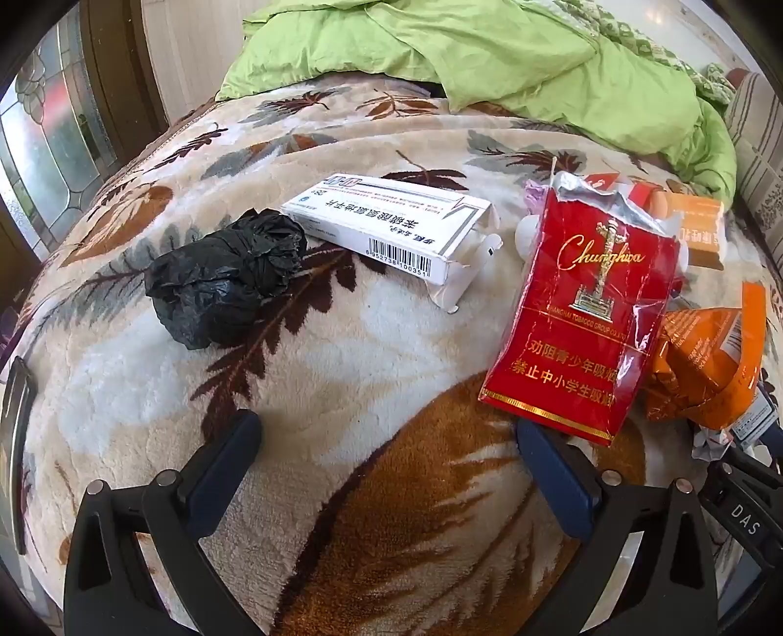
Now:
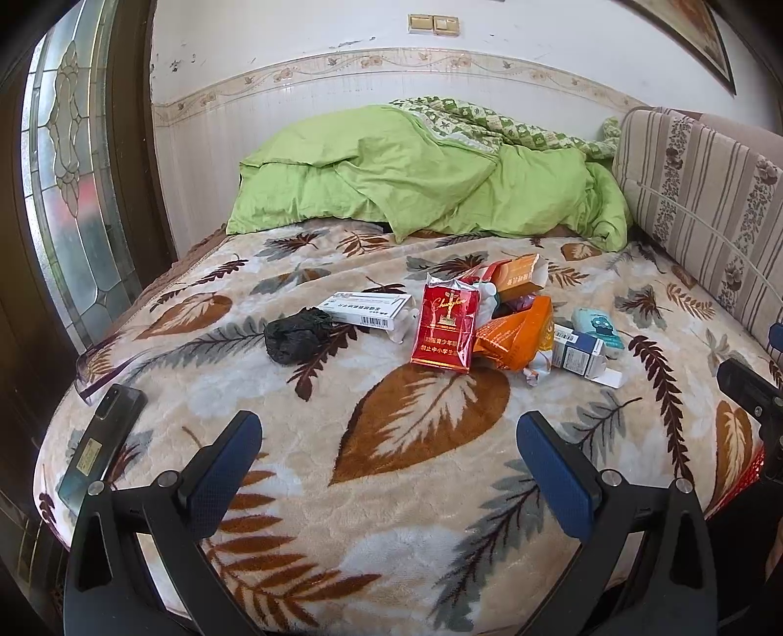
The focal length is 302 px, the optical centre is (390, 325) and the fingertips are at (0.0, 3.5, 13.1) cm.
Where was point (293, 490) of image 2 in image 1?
out of view
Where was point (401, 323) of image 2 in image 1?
[462, 269]
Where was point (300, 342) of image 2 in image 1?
[205, 312]
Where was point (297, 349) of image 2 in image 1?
[200, 326]
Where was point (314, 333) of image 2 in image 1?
[244, 284]
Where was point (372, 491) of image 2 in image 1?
out of view
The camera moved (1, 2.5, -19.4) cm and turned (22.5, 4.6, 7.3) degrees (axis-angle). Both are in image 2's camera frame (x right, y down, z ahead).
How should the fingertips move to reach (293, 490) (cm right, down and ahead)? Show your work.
In image 1: out of view, so can't triangulate
Depth by eye: about 17.8 cm
Right of the camera: about -6.7 cm
Down from the camera: about 11.3 cm
Offset = (right, down, depth) - fingertips = (-6.7, 11.3, 17.8) - (0.0, 3.5, 13.1) = (-6.7, 7.8, 4.7) cm
Is that point where the fingertips would close? no
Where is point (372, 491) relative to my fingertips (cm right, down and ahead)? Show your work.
In image 1: out of view, so can't triangulate
Depth by eye: about 18.0 cm
Right of the camera: about -1.2 cm
Down from the camera: about 11.1 cm
Offset = (right, down, depth) - fingertips = (-1.2, 11.1, 18.0) - (0.0, 3.5, 13.1) = (-1.2, 7.6, 4.9) cm
Is that point where the fingertips would close? no
